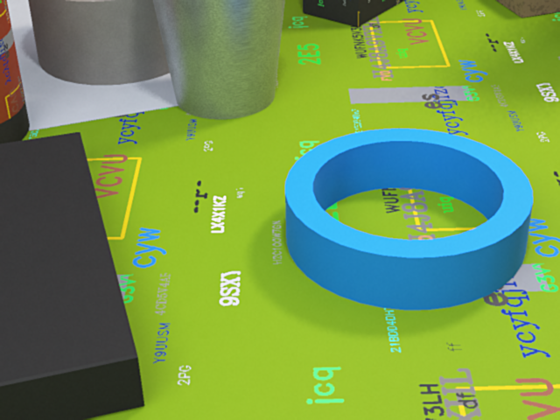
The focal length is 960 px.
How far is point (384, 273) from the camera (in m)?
0.351
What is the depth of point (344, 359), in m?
0.337
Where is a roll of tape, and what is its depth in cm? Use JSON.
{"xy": [408, 262], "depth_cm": 34.7}
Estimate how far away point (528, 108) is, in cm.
49.3
